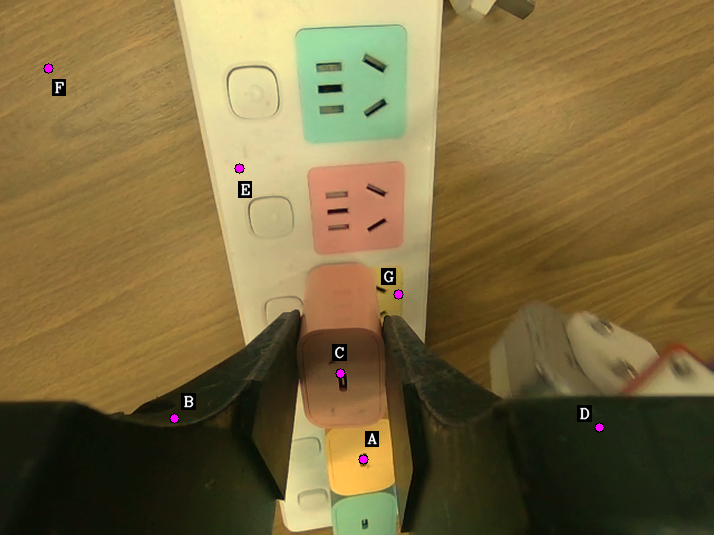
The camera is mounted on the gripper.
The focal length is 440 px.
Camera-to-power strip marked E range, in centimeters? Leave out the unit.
14.2

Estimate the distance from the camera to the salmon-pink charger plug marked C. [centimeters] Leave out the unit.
13.8

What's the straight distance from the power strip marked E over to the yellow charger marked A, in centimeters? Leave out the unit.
11.7

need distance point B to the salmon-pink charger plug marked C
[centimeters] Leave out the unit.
7.9

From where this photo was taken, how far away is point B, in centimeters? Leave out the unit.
6.3

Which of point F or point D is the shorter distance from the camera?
point D

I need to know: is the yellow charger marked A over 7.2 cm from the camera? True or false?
true

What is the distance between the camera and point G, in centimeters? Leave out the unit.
17.3

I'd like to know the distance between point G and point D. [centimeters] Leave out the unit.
14.0

